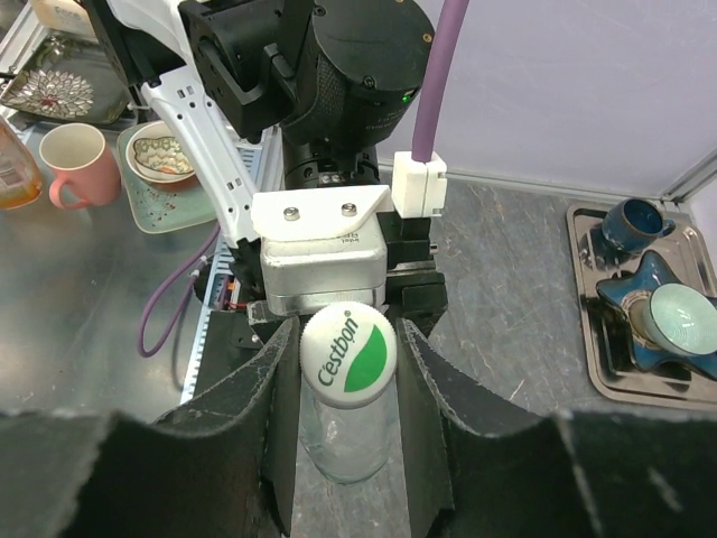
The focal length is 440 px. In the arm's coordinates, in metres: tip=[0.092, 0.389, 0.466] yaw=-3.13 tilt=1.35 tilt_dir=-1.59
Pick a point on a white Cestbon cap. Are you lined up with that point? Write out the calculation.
White Cestbon cap: pixel (347, 339)
Going straight down, the gripper lands at: (350, 331)
Offset right in the image ≈ -0.003 m
Offset up in the image ≈ -0.009 m
Image right, in the arm's axes = (cos(yaw), sin(yaw)) = (cos(-3.13), sin(-3.13)) = (-1.000, -0.012)
Image up, in the arm's axes = (-sin(yaw), cos(yaw)) = (0.012, -1.000)
Move = offset right * image right + offset up * image up = -0.003 * (-1.000, -0.012) + (-0.009) * (0.012, -1.000) = (0.003, 0.009) m
Goal = tip + move = (0.092, 0.389) + (0.003, 0.009) = (0.095, 0.398) m
Length of the move = sqrt(0.003^2 + 0.009^2) = 0.009 m
Lined up (within 0.02 m)? 0.009 < 0.02, so yes
